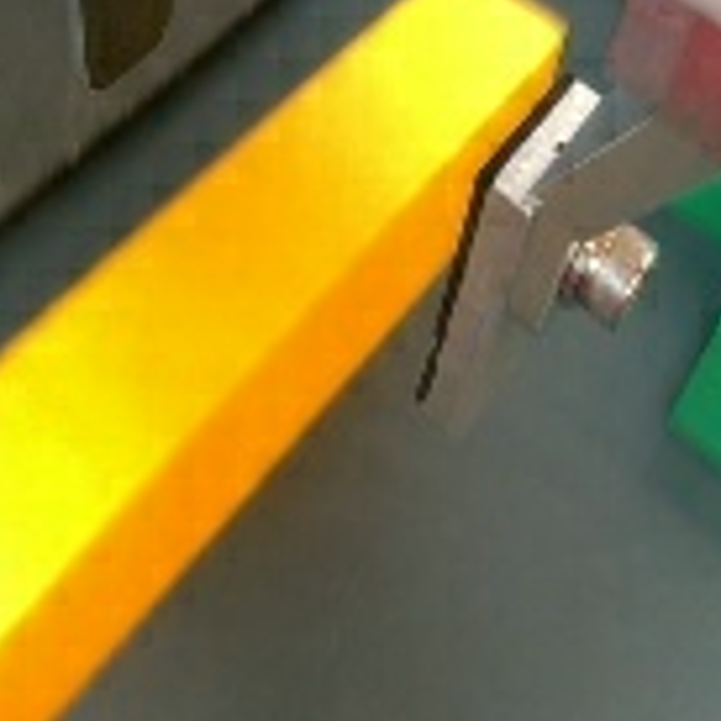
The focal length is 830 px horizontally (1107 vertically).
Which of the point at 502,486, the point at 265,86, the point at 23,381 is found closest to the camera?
the point at 23,381

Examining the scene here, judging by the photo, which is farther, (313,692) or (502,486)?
(502,486)

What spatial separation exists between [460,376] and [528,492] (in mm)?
73

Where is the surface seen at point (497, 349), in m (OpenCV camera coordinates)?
(0.021, -0.001, 0.132)

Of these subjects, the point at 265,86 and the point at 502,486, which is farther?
the point at 265,86

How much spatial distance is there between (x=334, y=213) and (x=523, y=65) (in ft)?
0.218

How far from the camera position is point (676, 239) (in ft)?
0.819

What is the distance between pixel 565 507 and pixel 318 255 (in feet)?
0.242

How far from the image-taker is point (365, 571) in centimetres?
18.5

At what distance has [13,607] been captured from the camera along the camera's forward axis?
131mm

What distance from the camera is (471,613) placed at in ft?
0.605

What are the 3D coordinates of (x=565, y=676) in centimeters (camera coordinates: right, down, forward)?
(4.2, 5.0, 18.1)

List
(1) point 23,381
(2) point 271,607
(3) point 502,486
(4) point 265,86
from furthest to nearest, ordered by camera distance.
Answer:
(4) point 265,86 > (3) point 502,486 > (2) point 271,607 > (1) point 23,381

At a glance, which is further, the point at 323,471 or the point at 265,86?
the point at 265,86

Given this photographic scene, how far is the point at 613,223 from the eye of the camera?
0.109m

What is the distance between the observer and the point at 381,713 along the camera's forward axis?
0.560 ft

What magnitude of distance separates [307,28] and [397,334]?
0.101m

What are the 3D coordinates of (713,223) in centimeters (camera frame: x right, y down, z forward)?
(9.7, -2.9, 24.8)

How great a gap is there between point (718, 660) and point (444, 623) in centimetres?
5.8

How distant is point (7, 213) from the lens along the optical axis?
0.694ft

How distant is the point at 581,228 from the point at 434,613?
9.0cm

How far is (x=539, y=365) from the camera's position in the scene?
0.723 feet

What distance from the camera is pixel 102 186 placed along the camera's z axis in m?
0.230
